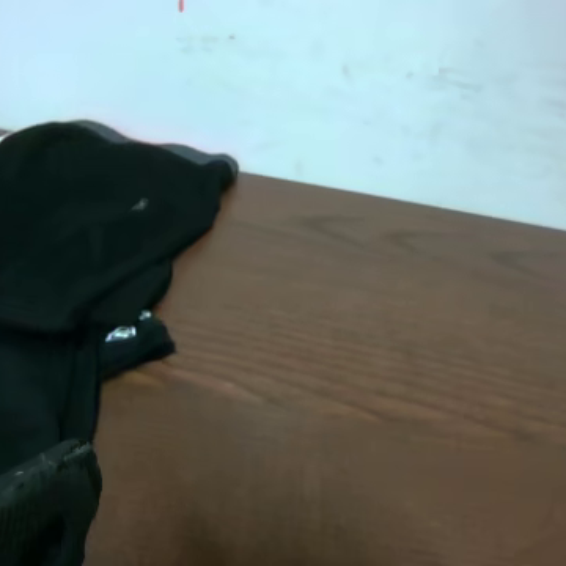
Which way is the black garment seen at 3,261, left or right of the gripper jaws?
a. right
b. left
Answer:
b. left
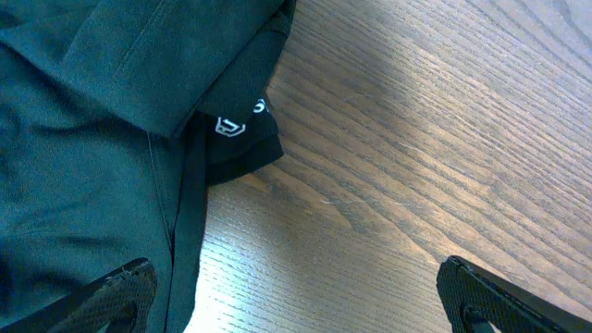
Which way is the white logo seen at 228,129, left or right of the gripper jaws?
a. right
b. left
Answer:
b. left
